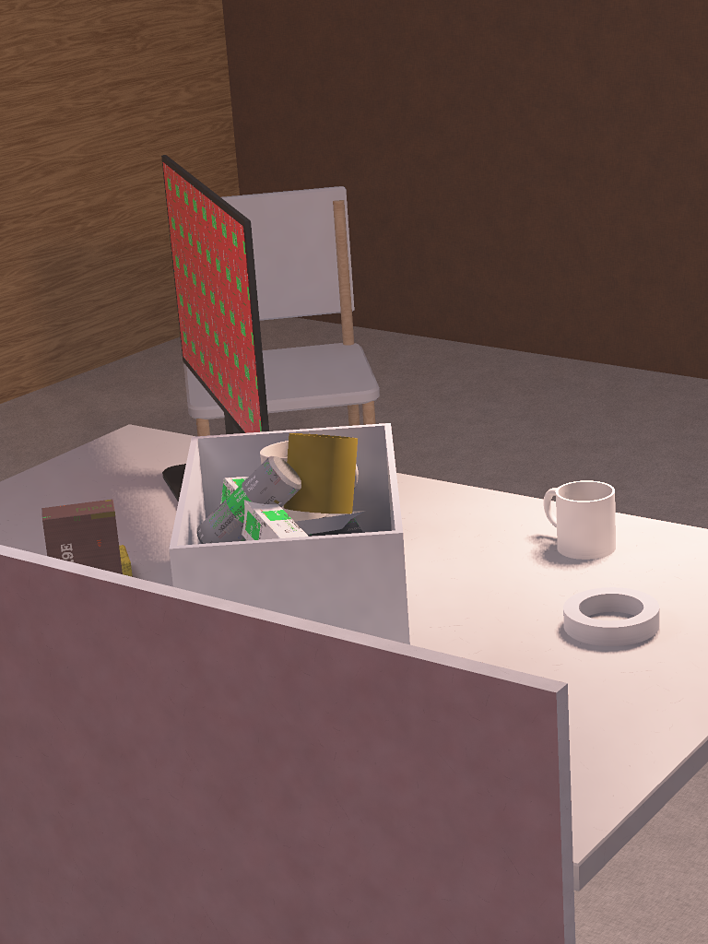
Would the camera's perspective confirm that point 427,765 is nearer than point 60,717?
Yes

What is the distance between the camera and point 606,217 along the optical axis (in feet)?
18.359

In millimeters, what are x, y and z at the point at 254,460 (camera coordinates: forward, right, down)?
(2388, -129, -15)

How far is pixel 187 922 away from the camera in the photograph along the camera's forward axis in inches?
77.79

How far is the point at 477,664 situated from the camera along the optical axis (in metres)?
1.638

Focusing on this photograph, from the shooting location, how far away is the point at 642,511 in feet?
15.064

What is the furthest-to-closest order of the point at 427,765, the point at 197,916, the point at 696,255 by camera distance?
the point at 696,255 → the point at 197,916 → the point at 427,765

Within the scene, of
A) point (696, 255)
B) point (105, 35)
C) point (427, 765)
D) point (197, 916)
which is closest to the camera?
point (427, 765)

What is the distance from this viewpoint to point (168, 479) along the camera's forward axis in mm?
2705

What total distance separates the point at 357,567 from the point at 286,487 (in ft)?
0.524

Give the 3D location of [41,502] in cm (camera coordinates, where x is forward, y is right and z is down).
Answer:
(267.8, -45.7, 4.5)

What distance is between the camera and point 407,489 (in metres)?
2.626

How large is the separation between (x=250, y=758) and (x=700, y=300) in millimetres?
3906

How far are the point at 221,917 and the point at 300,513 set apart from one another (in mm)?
558

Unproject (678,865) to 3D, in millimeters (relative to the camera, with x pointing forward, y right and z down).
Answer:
(3091, 549, 664)

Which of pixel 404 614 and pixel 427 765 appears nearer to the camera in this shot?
pixel 427 765

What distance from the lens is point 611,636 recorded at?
2.104 meters

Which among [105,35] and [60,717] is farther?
[105,35]

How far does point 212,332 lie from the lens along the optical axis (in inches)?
102.52

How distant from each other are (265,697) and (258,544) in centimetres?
27.5

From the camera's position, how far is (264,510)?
7.001 ft

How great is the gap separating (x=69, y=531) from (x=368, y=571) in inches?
15.00

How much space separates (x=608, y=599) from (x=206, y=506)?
21.86 inches
